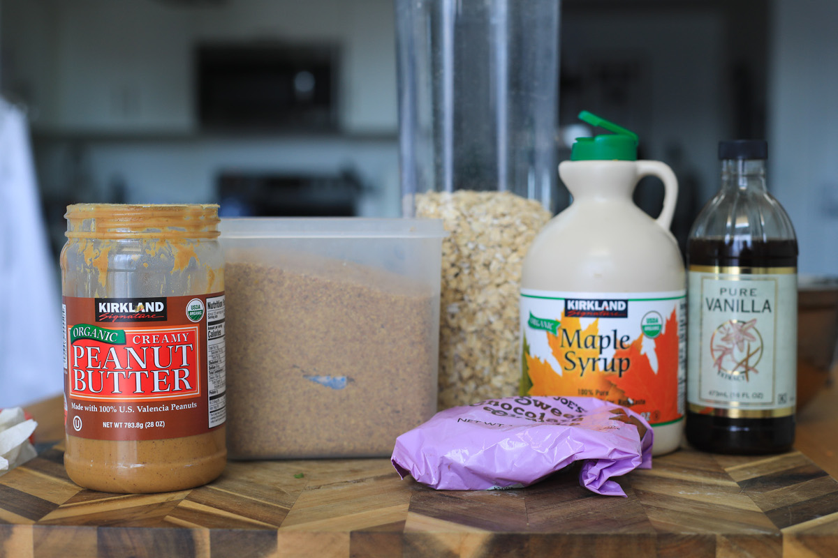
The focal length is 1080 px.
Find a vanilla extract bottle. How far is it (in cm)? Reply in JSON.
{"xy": [741, 314], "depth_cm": 66.6}
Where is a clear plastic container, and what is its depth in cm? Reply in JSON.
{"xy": [144, 347], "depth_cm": 58.5}
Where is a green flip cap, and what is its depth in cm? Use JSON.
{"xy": [604, 142], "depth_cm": 66.9}
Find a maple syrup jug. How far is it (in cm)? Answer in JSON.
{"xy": [607, 289], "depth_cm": 64.5}
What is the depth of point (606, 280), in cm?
64.4
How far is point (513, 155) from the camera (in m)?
0.754
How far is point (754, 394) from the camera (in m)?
0.665
